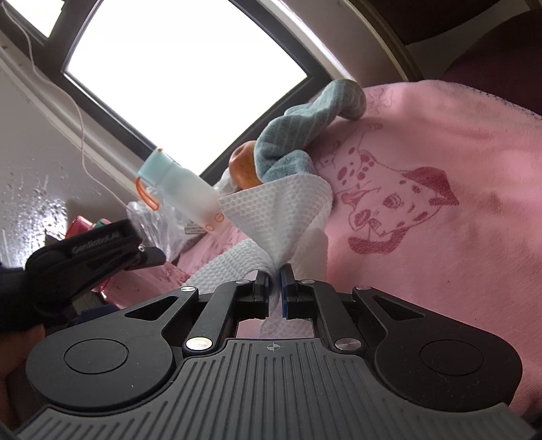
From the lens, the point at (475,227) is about 12 cm away.
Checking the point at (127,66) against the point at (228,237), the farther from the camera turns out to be the point at (127,66).
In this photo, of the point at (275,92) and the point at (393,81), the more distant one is the point at (275,92).
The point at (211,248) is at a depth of 39 cm.
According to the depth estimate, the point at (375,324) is 7 cm from the camera.
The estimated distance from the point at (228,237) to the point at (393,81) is 35 cm.
